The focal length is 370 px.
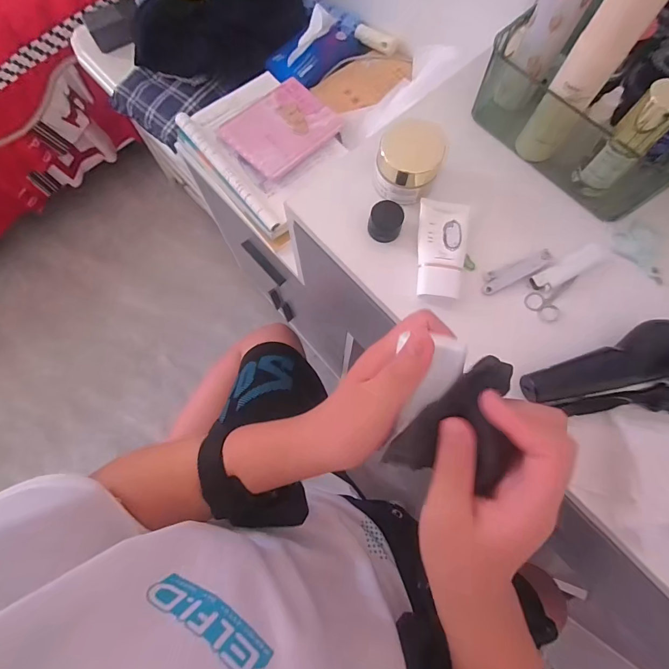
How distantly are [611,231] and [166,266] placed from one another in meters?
1.270

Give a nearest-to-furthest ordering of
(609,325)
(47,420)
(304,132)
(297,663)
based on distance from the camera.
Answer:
(297,663)
(609,325)
(304,132)
(47,420)

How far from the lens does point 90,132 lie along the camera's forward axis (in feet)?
3.467

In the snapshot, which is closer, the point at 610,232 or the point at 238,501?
the point at 238,501

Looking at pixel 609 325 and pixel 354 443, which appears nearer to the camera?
pixel 354 443

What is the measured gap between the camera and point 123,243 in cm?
134.0

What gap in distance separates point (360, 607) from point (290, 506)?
0.305 ft

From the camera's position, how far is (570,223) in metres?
0.388

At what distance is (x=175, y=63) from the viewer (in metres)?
0.686

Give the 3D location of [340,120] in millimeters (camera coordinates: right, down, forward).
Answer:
(10, -355, 610)

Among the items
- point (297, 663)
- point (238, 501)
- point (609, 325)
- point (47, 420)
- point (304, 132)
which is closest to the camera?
point (297, 663)

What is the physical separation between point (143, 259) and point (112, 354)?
0.343m

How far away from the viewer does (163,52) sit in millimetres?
686

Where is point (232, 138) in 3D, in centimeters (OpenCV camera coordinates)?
(-16.3, -31.6, 59.1)

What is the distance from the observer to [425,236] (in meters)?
0.372

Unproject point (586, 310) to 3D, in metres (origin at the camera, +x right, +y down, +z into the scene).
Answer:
(0.250, -0.024, 0.364)

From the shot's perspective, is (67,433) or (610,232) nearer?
(610,232)

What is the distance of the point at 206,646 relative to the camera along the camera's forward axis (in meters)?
0.176

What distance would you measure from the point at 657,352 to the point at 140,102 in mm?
889

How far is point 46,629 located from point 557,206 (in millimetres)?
504

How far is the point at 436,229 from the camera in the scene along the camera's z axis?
1.229 ft

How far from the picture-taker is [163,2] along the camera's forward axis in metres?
0.655

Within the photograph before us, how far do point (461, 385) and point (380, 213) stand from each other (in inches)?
8.40
